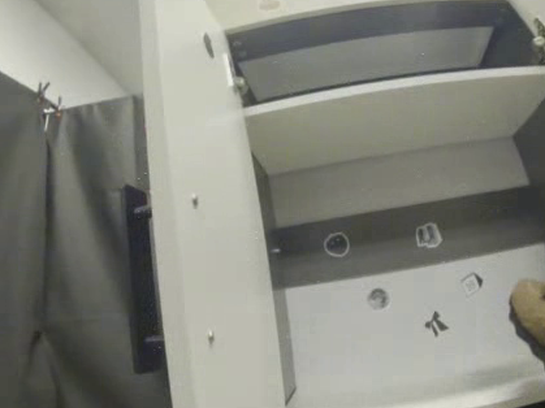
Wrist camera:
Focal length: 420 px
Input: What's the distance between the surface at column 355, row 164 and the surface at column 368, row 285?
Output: They're about 10.6 in apart.
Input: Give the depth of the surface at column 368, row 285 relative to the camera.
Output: The depth is 28.9 in.
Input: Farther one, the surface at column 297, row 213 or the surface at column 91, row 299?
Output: The surface at column 91, row 299.
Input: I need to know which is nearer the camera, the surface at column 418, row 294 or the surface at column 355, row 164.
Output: It's the surface at column 418, row 294.
